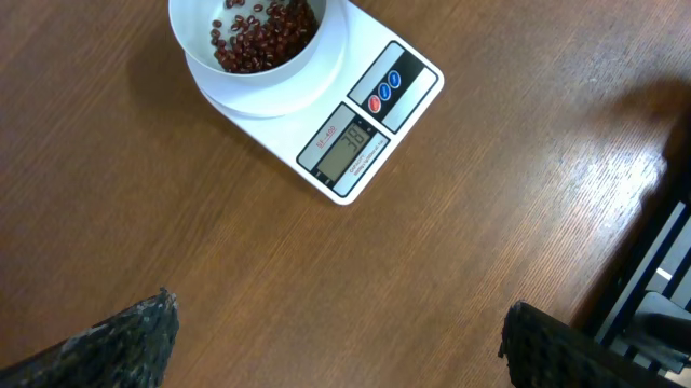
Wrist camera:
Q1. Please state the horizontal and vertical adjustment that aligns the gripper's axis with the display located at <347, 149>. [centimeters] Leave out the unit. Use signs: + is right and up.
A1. 0.1, -2.9

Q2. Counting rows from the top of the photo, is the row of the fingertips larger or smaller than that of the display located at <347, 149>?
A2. Larger.

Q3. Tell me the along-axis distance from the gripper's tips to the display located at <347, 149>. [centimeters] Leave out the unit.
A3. 22.7

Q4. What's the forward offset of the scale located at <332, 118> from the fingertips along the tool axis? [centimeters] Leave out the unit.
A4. 23.8

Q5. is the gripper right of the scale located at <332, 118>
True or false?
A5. True.

